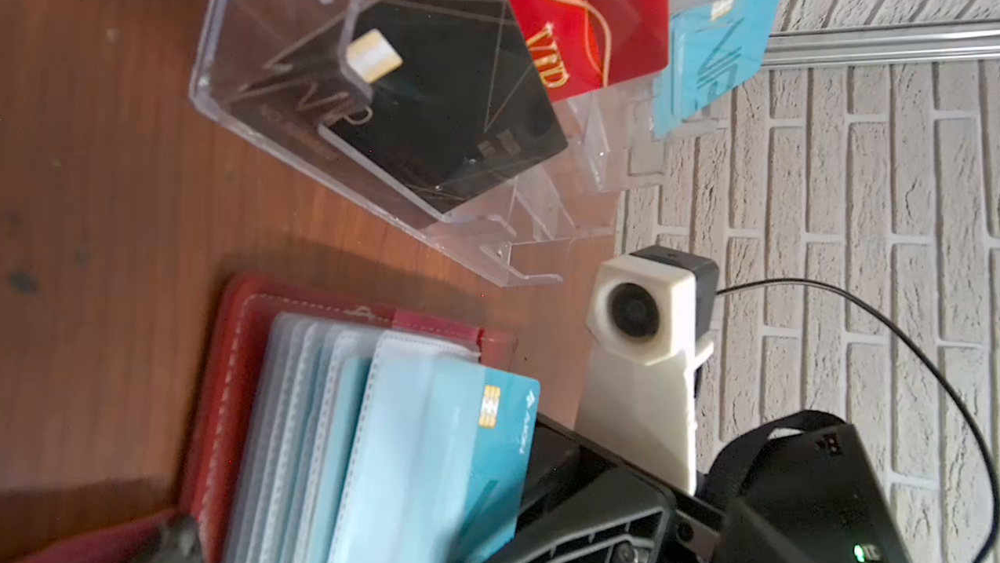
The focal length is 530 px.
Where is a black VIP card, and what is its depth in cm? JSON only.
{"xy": [462, 125], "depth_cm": 13.2}
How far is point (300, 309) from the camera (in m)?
0.123
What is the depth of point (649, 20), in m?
0.138
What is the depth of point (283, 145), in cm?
11.4
